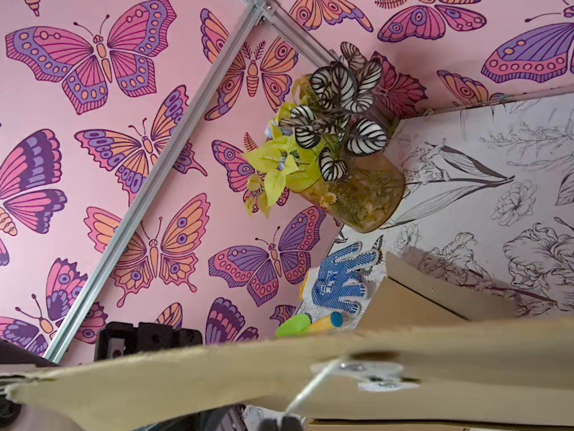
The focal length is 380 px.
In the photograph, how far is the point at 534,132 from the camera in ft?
1.794

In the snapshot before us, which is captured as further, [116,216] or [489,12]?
[116,216]

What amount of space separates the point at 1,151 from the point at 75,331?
1.104ft

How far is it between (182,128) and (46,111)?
24.1cm

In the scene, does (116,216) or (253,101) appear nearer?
(116,216)

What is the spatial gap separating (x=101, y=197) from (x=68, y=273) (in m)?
0.152

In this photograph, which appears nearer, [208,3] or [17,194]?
[17,194]

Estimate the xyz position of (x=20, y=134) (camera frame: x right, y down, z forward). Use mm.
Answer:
(-482, -135, 670)

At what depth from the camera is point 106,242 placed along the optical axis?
0.740 m

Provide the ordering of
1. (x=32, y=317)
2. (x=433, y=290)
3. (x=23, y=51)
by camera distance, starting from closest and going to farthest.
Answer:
(x=433, y=290) → (x=23, y=51) → (x=32, y=317)

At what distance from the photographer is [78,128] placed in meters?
0.702

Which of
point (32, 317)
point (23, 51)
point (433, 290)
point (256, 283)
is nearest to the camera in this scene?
point (433, 290)

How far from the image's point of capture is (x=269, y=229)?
86.5cm

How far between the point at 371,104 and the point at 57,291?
655 millimetres

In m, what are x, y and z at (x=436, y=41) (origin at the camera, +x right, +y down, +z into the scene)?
(0.246, -0.268, 0.637)

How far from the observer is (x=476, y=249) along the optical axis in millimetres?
531

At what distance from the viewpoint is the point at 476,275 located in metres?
0.509

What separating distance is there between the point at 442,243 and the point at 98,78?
669 millimetres

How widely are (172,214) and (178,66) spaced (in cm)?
27.7

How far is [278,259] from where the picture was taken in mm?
882

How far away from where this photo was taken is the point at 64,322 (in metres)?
0.709

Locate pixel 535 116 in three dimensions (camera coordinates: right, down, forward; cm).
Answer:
(36.0, -13.3, 55.9)

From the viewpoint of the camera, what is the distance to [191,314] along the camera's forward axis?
0.819m
